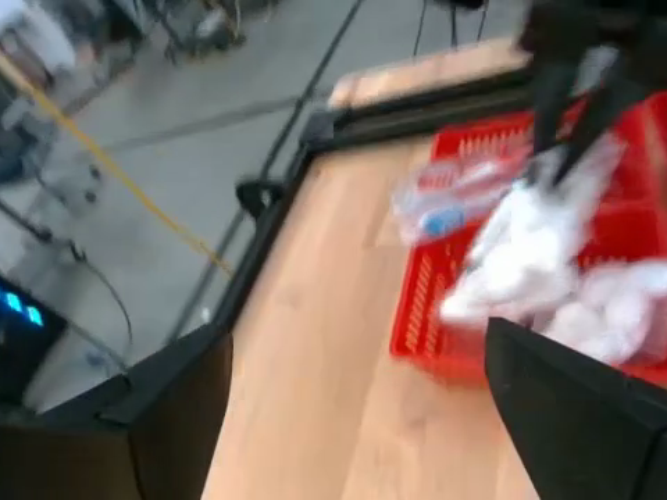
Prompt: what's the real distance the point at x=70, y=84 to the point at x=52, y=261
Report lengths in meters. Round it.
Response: ~3.2 metres

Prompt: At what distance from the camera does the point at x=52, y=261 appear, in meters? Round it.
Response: ~2.6 metres

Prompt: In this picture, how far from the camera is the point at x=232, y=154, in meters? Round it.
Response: ~2.6 metres

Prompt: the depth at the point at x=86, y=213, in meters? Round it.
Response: ~3.0 metres

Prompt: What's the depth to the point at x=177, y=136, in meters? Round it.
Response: ~3.2 metres

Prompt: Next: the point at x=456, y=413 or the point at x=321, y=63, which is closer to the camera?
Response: The point at x=456, y=413

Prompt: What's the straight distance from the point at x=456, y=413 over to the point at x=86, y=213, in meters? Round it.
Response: ~3.3 metres

